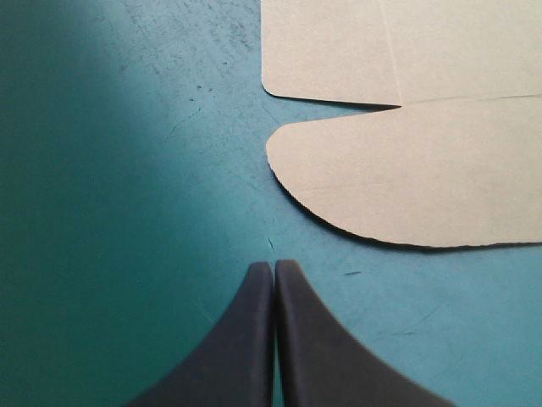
**Question:** Does the teal-green cover at (102, 213) appear closer to the camera than the point at (386, 296) in this picture?
**Answer:** No.

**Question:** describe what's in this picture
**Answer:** Flat tan cardboard-like pieces lie on a scuffed teal surface, with dark pointed gripper fingers coming in from the bottom.

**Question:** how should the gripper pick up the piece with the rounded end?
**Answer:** Pinch it gently by the edge, don't bend it

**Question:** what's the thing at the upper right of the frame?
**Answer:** It's flat tan material that looks like cardboard, with a rounded end on the lower part.

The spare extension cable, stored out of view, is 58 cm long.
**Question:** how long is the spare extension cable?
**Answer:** 58 cm

